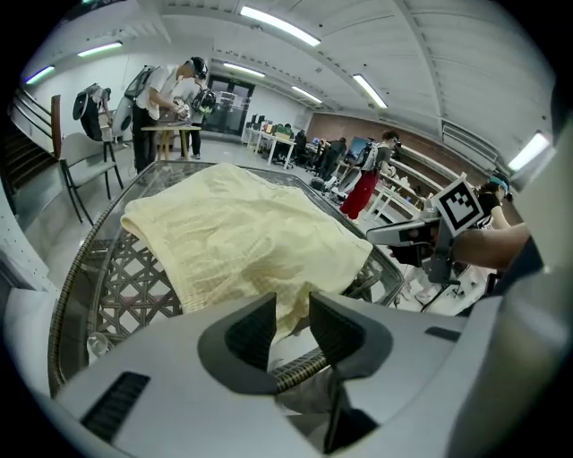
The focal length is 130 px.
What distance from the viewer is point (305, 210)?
1.105 ft

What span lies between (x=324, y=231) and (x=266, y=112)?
6760 millimetres

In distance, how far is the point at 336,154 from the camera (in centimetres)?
351.0

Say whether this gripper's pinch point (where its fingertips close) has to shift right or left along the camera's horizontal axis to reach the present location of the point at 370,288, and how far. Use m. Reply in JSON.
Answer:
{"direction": "right", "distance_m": 0.156}

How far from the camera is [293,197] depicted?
0.36m

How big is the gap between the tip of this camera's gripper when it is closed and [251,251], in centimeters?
9.0

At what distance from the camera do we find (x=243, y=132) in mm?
5062

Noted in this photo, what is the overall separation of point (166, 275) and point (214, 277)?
82 mm

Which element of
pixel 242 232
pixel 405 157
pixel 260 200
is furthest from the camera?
pixel 405 157

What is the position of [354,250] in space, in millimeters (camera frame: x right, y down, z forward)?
(151, 51, 290)

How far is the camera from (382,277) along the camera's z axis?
271 millimetres

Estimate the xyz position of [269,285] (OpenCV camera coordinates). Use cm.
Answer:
(-2.2, 6.5, 14.6)

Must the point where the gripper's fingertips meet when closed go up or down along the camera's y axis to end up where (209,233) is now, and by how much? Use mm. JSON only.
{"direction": "up", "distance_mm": 47}

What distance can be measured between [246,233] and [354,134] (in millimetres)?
5561

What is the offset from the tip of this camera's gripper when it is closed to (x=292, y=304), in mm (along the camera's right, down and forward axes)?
(-4, 33, 33)

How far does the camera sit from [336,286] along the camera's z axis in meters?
0.19

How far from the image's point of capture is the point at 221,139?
14.565 feet

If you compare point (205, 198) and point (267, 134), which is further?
point (267, 134)

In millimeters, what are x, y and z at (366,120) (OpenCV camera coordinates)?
(2647, -3715, 3506)

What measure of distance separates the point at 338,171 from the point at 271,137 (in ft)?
9.05

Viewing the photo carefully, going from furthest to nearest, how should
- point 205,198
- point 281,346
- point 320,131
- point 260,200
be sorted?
point 320,131, point 260,200, point 205,198, point 281,346

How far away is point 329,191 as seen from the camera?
9.827ft

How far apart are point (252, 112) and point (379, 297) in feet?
22.36

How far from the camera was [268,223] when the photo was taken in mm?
258

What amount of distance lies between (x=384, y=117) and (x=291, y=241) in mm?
5407

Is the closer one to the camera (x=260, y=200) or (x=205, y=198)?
(x=205, y=198)

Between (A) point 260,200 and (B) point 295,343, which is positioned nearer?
(B) point 295,343
